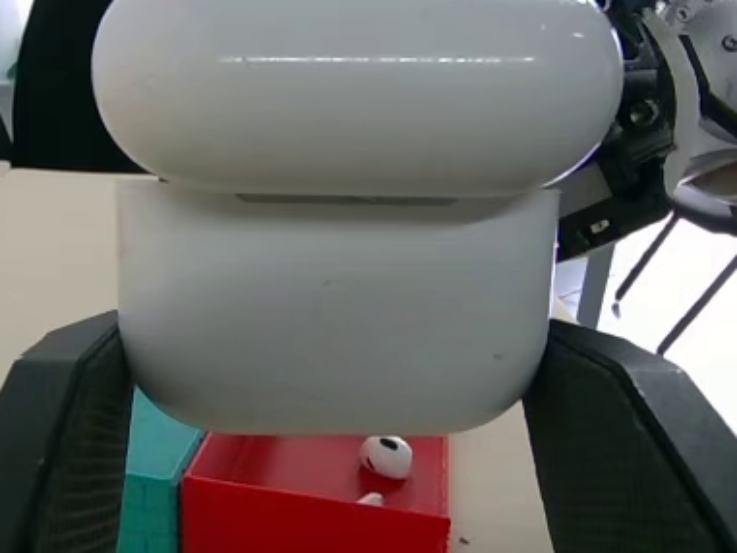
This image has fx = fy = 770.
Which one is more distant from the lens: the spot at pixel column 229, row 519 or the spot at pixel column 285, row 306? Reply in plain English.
The spot at pixel column 229, row 519 is the farther one.
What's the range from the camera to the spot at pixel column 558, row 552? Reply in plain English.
Depth: 0.088 m.
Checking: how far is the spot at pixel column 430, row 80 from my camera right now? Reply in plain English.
0.074 m or so.
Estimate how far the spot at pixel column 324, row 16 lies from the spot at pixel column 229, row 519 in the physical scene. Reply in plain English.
0.180 m
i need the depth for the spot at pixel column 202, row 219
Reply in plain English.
About 0.081 m.
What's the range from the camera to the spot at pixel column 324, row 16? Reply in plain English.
I'd estimate 0.074 m.
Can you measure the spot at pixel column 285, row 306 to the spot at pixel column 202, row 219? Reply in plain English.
Just about 0.013 m.
